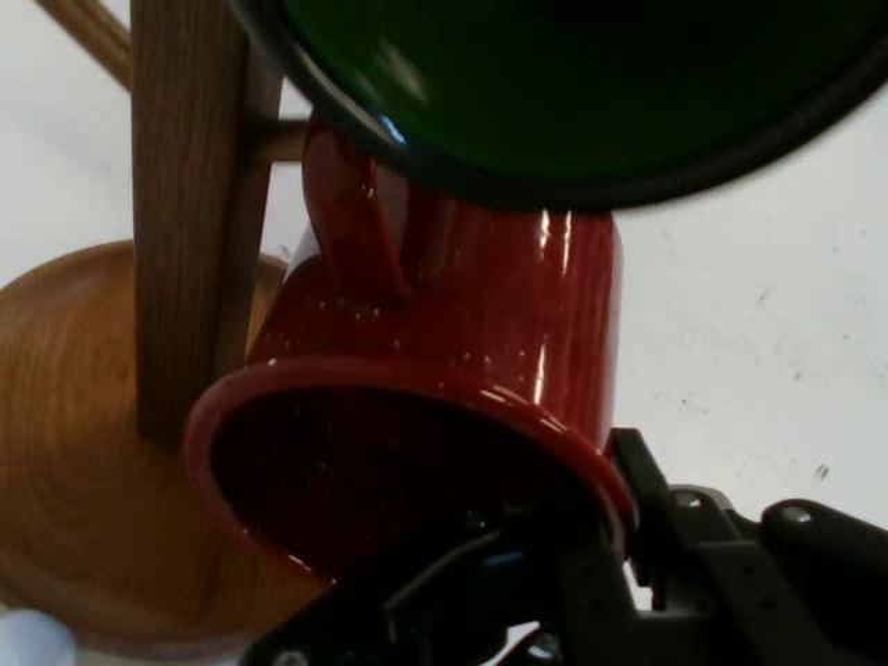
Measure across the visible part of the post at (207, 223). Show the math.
Actual size ≈ 2.8 cm
Edges: (133, 223), (262, 223)
Size in pixels = 262 - 133 = 129 px
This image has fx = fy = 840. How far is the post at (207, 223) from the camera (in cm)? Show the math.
Depth = focal length · actual size / size in pixels = 840 · 2.8 / 129 = 18.2 cm
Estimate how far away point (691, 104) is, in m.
0.11
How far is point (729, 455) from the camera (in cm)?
34.1
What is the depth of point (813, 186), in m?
0.48
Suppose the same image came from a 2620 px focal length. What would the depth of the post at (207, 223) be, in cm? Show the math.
Depth = focal length · actual size / size in pixels = 2620 · 2.8 / 129 = 56.9 cm
